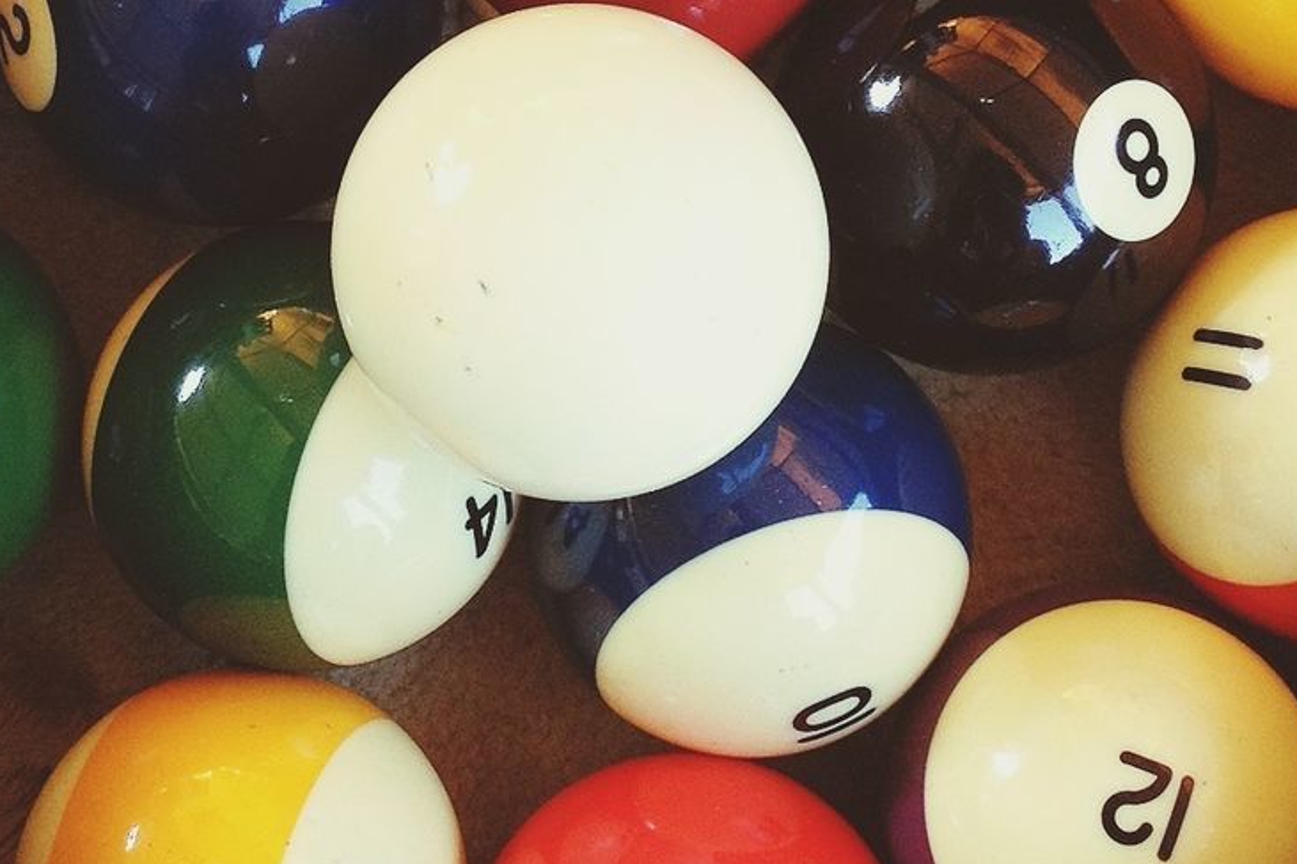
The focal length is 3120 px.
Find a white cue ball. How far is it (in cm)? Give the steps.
Location: (581, 249)
Edge pixels: (377, 109), (785, 391)
Size in pixels = √((785 − 377)² + (391 − 109)²) = 496 px
Physical size ≈ 5.7 cm
Distance from the camera = focal length × physical size ÷ size in pixels = 3120 × 5.7 ÷ 496 = 35.9 cm
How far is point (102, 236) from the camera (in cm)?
43.5
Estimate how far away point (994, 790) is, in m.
0.388
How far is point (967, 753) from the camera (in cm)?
39.2
